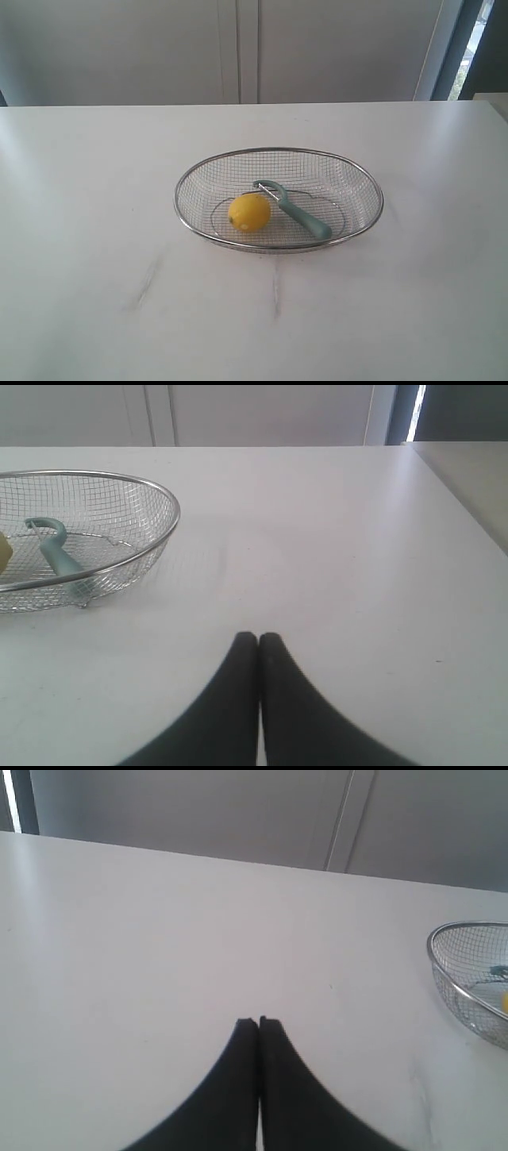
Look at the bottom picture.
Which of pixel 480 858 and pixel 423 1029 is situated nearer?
pixel 423 1029

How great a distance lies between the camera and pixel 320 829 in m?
0.976

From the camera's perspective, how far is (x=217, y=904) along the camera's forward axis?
54.6 centimetres

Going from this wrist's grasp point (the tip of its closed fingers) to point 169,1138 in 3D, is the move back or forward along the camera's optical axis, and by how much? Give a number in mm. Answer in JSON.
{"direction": "back", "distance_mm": 58}

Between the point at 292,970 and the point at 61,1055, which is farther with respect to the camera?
the point at 292,970

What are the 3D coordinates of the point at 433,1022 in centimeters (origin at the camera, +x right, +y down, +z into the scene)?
(18.4, 8.1, 40.2)

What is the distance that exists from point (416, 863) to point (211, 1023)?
86.3 centimetres

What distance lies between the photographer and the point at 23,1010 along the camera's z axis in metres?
0.330

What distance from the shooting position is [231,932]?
490 mm

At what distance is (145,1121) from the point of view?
0.263 meters

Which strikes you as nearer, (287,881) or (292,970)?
(292,970)

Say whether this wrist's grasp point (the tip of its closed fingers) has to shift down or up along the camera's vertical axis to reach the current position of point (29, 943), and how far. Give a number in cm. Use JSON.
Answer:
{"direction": "up", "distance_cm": 3.1}

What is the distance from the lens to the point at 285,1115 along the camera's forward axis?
6.9 centimetres

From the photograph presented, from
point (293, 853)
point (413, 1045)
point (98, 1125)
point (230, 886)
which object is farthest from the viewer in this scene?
point (293, 853)

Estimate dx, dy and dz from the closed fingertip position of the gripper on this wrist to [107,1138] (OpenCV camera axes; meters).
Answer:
(-0.094, 0.091, 0.129)

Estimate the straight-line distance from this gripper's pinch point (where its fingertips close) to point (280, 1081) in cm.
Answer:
3.8

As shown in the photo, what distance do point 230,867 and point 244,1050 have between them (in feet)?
1.938

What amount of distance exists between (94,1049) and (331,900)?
0.417 meters

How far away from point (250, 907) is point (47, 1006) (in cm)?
29.6

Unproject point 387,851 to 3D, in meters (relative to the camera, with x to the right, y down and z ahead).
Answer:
(0.342, -0.233, 1.008)

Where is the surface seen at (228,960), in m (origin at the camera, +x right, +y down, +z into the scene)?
(-0.029, 0.019, 0.438)

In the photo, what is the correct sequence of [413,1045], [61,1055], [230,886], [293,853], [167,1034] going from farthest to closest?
[293,853]
[230,886]
[413,1045]
[167,1034]
[61,1055]

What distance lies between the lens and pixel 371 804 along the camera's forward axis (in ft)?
3.100

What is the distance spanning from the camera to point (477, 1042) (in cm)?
38.5

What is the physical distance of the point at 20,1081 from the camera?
0.895ft

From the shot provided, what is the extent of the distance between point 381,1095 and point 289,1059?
0.844ft

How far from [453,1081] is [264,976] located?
0.199 m
